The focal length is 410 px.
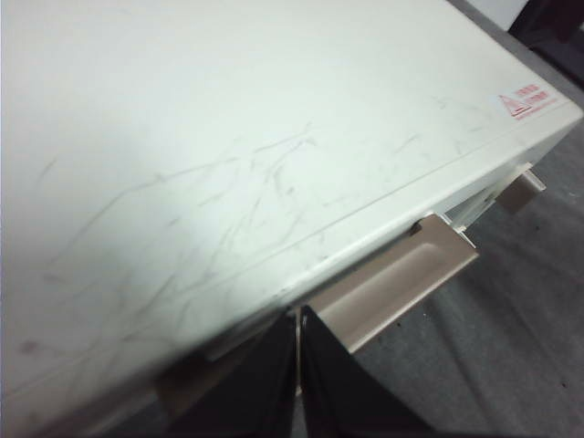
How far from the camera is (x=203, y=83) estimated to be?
0.584 ft

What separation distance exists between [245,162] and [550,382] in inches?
14.93

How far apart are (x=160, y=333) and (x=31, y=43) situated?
0.440 feet

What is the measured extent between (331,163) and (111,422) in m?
0.119

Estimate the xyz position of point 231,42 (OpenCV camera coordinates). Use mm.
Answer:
(-32, -85, 200)

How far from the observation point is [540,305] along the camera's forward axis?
43.6cm

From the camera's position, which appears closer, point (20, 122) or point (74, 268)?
point (74, 268)

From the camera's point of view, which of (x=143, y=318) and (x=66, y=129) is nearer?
(x=143, y=318)

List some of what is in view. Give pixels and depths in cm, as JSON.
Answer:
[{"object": "handle", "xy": [392, 287], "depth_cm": 16.0}]

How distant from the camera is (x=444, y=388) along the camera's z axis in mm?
353

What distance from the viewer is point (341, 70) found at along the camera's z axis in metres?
0.211

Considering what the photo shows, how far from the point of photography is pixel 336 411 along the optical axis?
7.0cm

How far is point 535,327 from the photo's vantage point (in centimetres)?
41.7

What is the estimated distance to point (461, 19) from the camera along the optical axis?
0.282m

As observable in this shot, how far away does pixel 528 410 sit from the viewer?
36.1cm

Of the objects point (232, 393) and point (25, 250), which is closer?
point (232, 393)

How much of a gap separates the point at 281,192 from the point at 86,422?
3.68 inches

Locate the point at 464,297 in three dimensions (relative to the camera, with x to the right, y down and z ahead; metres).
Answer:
(0.165, 0.078, 0.417)
